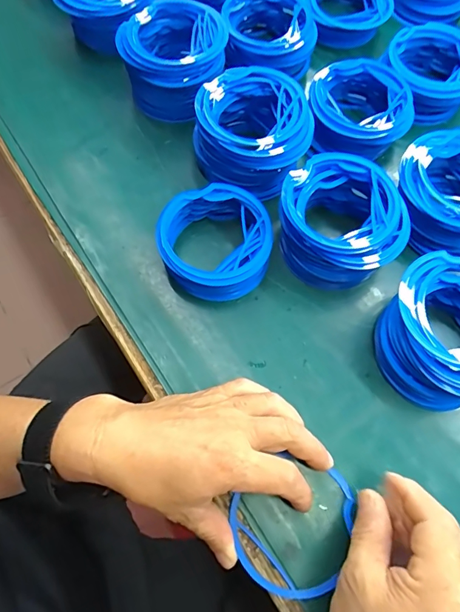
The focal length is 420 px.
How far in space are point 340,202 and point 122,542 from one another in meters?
0.454

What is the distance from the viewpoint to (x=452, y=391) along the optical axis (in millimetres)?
315

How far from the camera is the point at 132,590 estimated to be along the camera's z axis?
0.465m

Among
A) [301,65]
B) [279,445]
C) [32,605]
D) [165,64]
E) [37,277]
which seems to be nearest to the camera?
[279,445]

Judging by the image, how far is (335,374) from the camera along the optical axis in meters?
0.350

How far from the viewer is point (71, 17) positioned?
463 mm

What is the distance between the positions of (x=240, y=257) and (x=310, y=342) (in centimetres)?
9.5

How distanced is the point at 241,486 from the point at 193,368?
10.9 centimetres

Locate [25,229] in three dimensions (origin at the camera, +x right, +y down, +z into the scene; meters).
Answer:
(-0.604, -0.225, 1.233)

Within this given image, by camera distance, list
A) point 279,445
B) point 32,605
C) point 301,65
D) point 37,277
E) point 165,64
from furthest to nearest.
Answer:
point 37,277 → point 301,65 → point 165,64 → point 32,605 → point 279,445

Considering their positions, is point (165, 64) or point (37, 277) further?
point (37, 277)

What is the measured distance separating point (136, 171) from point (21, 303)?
0.933 m

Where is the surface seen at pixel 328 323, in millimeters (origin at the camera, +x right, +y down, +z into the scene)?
(88, 16, 373)

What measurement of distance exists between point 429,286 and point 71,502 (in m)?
0.435

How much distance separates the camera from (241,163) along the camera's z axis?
388 mm

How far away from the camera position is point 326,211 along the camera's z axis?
0.411 m

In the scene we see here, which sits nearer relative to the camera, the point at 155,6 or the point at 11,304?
the point at 155,6

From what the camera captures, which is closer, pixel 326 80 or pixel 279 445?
pixel 279 445

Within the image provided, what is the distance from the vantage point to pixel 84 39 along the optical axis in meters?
0.477

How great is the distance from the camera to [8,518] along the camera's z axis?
0.396 metres

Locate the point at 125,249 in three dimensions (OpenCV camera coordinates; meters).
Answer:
(-0.098, -0.053, 0.388)

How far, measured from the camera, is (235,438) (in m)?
0.274

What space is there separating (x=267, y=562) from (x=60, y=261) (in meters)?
1.083
